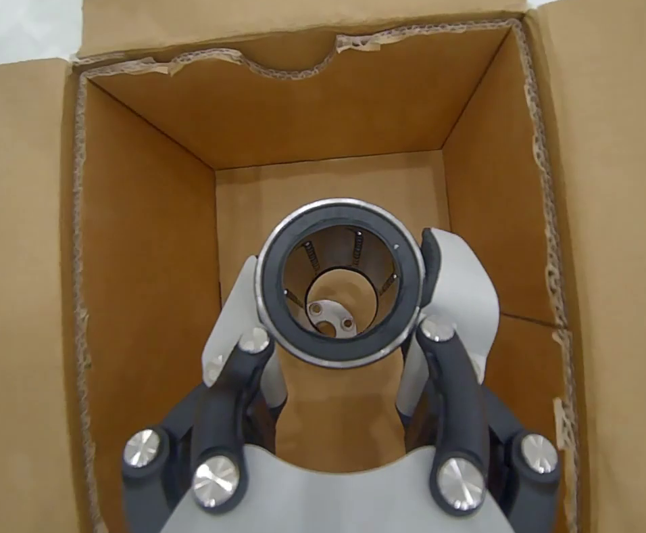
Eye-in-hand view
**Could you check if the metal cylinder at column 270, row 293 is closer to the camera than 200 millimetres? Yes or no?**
Yes.

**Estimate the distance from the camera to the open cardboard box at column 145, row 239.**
218 millimetres.

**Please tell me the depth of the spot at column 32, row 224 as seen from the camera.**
162 millimetres.

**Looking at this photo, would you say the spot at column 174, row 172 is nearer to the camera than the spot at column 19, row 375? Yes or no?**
No.

